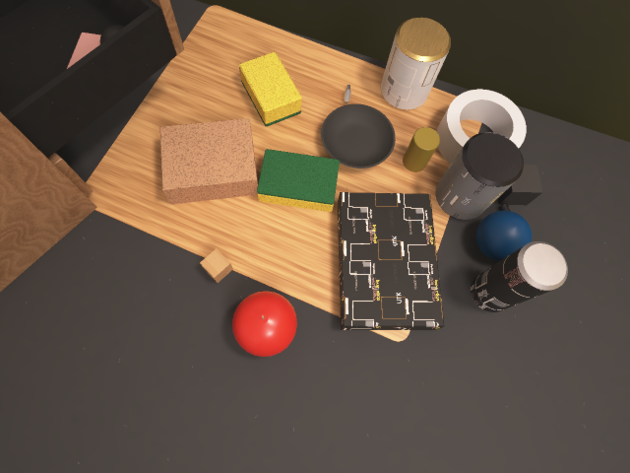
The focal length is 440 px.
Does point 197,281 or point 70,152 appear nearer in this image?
point 197,281

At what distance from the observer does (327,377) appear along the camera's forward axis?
1.734 ft

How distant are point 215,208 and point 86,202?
16.1 cm

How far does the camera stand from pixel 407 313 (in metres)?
0.53

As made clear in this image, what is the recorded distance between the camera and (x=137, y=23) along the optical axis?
467mm

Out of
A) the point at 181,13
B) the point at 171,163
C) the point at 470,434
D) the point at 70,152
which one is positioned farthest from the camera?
the point at 181,13

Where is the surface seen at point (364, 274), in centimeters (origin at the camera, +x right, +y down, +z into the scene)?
(6.1, 4.7, 53.9)

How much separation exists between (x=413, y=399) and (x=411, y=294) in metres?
0.13

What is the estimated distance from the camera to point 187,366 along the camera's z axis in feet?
1.72

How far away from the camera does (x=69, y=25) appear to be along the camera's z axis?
0.55 m

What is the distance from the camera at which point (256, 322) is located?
1.570 feet

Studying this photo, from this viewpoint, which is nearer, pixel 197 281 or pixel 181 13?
pixel 197 281

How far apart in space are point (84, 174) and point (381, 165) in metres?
0.41

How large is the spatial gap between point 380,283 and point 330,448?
0.20 meters

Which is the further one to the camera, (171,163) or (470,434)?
(171,163)

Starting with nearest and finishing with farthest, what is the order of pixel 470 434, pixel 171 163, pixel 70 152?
pixel 470 434, pixel 171 163, pixel 70 152

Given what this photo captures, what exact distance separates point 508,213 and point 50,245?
584 millimetres

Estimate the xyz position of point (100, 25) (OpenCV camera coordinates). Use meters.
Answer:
(-0.269, -0.265, 0.550)

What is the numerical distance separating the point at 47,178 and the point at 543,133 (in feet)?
2.22

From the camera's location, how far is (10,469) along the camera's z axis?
478 millimetres

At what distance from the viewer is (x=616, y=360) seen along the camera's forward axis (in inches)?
21.84

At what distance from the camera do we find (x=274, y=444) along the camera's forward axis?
50.0 centimetres

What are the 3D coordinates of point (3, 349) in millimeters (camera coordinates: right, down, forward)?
(-370, 134, 520)
